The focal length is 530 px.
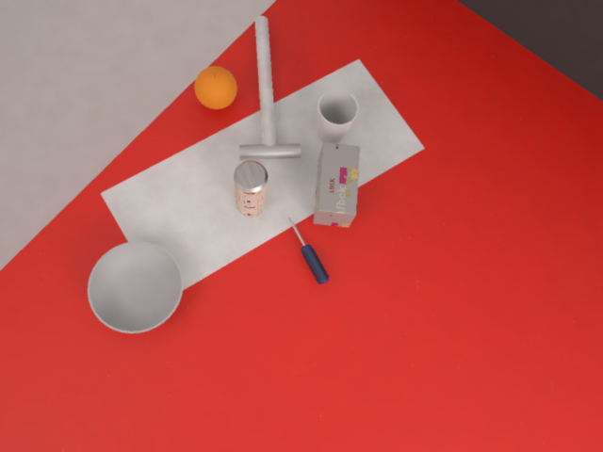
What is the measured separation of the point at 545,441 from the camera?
0.879 metres

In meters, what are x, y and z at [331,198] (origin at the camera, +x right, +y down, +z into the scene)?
(0.049, -0.046, 0.888)

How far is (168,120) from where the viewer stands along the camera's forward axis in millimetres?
984

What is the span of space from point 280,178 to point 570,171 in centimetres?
56.1

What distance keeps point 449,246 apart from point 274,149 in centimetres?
36.1

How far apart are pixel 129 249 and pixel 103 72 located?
1.094 meters

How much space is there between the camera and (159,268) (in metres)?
0.894

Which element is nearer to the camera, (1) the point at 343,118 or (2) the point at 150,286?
(2) the point at 150,286

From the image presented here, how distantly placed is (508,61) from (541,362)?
23.45 inches

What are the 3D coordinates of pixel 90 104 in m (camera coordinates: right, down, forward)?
(-0.676, -0.389, 1.714)

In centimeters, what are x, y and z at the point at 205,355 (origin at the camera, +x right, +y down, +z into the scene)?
(-15.6, 21.1, 86.9)

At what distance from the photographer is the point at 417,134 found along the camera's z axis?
1023 mm

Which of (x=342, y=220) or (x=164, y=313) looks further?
(x=342, y=220)

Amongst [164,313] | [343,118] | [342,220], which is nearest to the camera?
[164,313]

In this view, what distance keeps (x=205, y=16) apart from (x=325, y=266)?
4.175 feet

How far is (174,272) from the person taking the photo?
2.882 ft

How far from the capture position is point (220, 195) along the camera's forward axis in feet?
3.119

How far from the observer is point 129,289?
0.884 metres

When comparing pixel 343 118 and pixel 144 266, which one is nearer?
pixel 144 266

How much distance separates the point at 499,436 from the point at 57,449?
698 mm

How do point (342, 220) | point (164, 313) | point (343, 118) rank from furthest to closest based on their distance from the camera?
point (343, 118)
point (342, 220)
point (164, 313)

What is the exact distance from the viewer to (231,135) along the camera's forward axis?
3.236ft

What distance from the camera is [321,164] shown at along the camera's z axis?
905 mm
